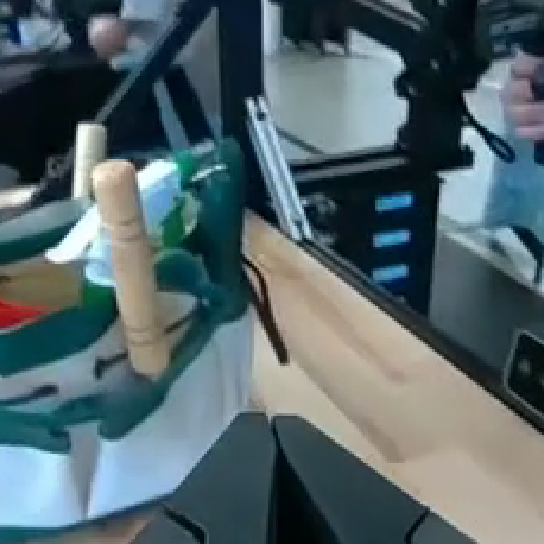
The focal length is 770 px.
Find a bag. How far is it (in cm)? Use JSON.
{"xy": [32, 440], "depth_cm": 33.4}
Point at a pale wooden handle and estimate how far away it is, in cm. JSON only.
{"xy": [115, 179], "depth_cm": 29.5}
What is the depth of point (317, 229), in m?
0.866
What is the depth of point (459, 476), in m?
0.421
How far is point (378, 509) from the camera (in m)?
0.076
